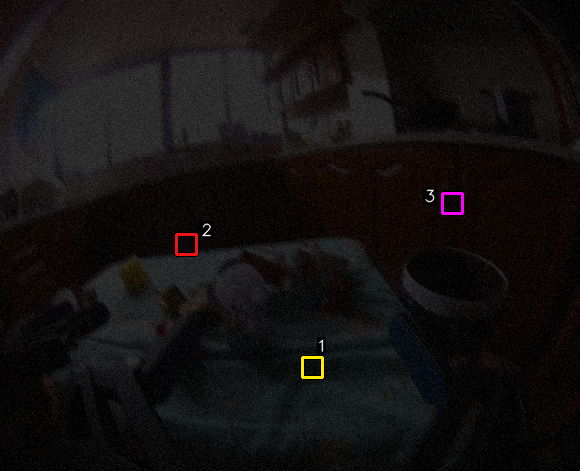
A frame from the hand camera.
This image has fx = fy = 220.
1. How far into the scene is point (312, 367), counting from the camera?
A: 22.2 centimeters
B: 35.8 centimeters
A: 22.2 centimeters
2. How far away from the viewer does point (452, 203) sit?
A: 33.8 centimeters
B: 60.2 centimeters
B: 60.2 centimeters
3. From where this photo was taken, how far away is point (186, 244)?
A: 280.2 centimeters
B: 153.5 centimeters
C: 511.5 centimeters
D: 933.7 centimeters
B: 153.5 centimeters
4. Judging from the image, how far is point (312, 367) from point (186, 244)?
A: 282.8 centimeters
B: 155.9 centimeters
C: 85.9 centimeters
B: 155.9 centimeters
